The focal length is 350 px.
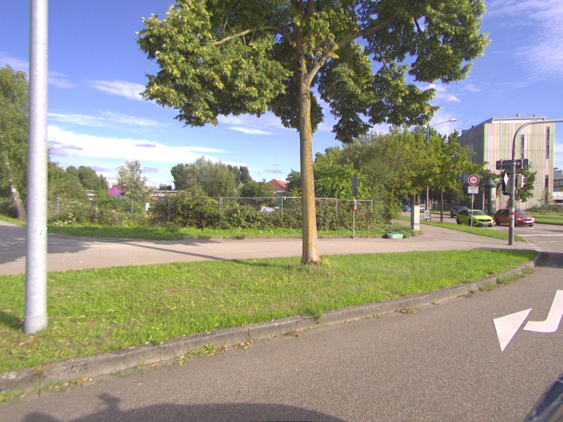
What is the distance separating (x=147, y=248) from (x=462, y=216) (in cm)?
3018

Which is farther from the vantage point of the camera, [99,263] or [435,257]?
[435,257]

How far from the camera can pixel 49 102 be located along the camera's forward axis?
3992mm

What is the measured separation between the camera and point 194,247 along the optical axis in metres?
10.9

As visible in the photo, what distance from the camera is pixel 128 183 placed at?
75055 mm

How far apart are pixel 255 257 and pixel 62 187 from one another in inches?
1611

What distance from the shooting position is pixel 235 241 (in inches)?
500

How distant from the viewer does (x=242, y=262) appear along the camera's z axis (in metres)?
8.61

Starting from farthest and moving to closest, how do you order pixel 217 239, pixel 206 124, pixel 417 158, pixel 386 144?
pixel 386 144
pixel 417 158
pixel 217 239
pixel 206 124

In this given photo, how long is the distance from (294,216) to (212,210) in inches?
180

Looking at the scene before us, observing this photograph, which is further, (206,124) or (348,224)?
(348,224)

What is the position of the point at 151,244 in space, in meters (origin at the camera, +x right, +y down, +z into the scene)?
(-4.21, 1.04, 11.44)

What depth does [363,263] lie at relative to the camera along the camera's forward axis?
340 inches

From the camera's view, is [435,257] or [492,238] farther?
[492,238]

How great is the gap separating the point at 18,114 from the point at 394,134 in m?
28.3

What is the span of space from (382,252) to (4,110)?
1095 inches

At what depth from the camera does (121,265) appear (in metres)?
7.76

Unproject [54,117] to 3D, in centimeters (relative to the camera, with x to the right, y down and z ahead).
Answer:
(-255, -101, 394)

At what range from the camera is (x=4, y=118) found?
24.8 meters

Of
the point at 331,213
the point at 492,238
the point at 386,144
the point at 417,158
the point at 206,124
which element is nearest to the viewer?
the point at 206,124

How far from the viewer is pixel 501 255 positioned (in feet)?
33.7

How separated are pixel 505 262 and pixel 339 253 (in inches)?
172

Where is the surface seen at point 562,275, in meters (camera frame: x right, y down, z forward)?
(6.65, 1.47, 8.20)
